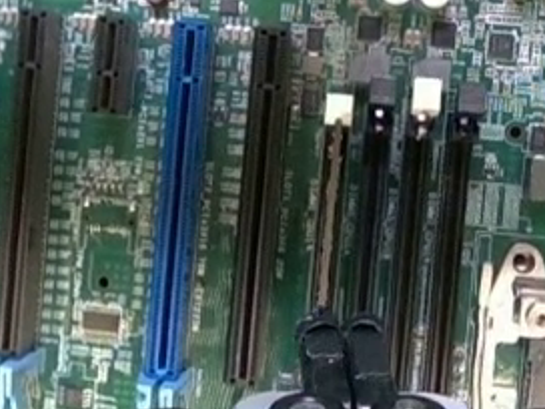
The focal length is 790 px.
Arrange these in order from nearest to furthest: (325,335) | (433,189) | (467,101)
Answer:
(325,335) < (467,101) < (433,189)

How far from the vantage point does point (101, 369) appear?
0.214m

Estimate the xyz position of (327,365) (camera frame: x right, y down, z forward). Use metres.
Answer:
(0.010, 0.028, 0.140)

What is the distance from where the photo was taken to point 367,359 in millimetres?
141

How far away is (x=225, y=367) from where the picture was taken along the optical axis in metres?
0.203

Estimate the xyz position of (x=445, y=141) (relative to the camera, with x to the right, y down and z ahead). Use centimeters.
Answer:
(4.4, -1.6, 19.9)

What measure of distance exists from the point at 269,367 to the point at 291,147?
2.26 inches

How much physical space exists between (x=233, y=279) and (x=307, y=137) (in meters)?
0.041

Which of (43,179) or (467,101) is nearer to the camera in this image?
(467,101)

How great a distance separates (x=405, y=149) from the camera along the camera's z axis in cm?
19.8

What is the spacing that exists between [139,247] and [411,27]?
0.091 metres

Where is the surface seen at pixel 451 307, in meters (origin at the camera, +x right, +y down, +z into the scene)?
(0.044, 0.025, 0.198)

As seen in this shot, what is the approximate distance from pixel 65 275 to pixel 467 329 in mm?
106

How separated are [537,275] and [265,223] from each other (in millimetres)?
69

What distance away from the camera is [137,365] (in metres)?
0.214

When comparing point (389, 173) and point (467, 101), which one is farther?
point (389, 173)

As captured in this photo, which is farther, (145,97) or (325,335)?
(145,97)

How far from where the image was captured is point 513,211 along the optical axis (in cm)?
20.0

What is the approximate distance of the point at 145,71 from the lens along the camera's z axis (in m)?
0.206

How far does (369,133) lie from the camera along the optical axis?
0.197 m

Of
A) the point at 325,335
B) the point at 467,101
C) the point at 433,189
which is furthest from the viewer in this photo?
the point at 433,189

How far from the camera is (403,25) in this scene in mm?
198

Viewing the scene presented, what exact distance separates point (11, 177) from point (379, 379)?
0.114 metres
